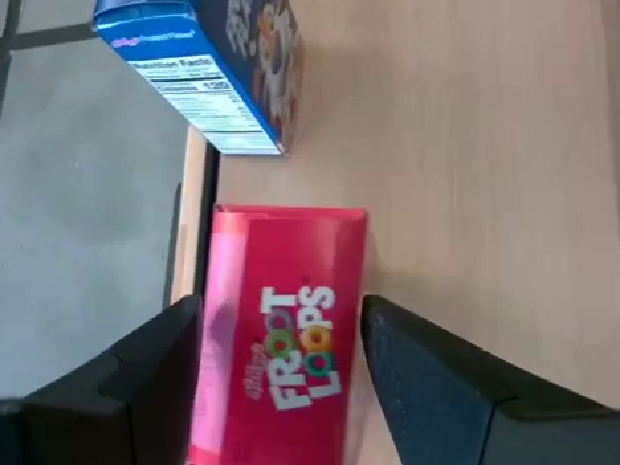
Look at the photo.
> If the image is split into two equal columns numbered 0 and 1 from the right, which holds the blue box at pixel x=207, y=66, column 0 or column 1?
column 1
> Suppose two copies of the blue box at pixel x=207, y=66 slid sideways at the same speed in opposite directions. Which way, right or left, is the one that exits the photo first going?
left
